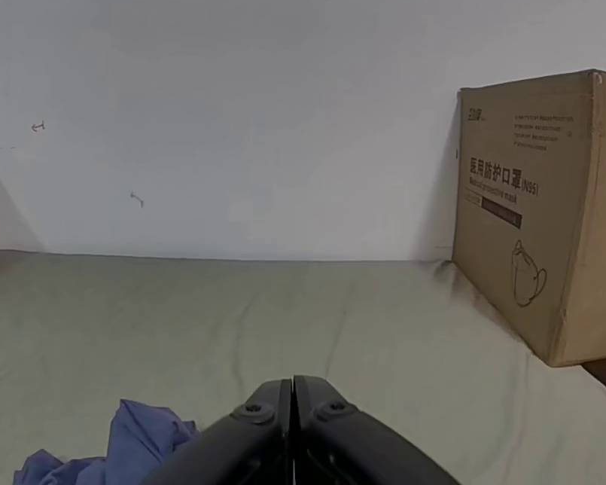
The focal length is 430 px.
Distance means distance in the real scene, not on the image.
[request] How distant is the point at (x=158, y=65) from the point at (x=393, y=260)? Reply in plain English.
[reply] The distance from the point at (x=393, y=260) to the point at (x=158, y=65) is 0.879 m.
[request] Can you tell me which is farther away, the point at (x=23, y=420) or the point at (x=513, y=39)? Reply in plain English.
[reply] As for the point at (x=23, y=420) and the point at (x=513, y=39), the farther away is the point at (x=513, y=39).
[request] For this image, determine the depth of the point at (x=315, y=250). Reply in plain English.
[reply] Along the camera's viewing axis, the point at (x=315, y=250) is 1.229 m out.
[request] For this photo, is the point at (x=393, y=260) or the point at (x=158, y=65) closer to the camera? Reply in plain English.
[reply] Weighing the point at (x=393, y=260) against the point at (x=158, y=65) for camera distance, the nearer is the point at (x=158, y=65).
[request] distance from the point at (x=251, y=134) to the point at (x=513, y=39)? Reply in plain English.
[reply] The point at (x=251, y=134) and the point at (x=513, y=39) sit about 0.814 m from each other.
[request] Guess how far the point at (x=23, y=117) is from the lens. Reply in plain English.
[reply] From the look of it, the point at (x=23, y=117) is 1.107 m from the camera.
